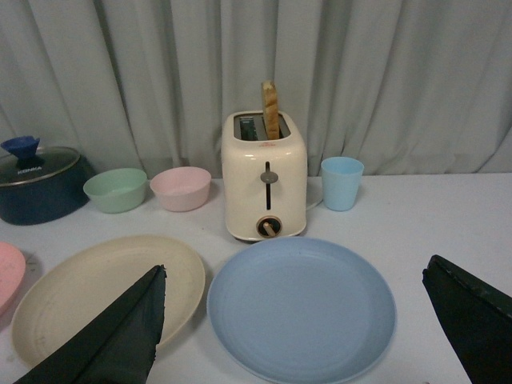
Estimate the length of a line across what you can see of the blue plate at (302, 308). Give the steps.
Physical size ~ 21.9 cm
Opposite edges: (208, 310), (395, 310)
Size in pixels = 395 - 208 = 187 px
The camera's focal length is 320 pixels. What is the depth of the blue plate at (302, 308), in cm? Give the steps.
Distance from the camera = focal length * physical size / size in pixels = 320 * 21.9 / 187 = 37.5 cm
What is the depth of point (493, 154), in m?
0.688
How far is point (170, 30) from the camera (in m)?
0.555
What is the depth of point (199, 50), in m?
0.556
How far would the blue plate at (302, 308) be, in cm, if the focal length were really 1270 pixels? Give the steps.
Distance from the camera = focal length * physical size / size in pixels = 1270 * 21.9 / 187 = 148.7 cm
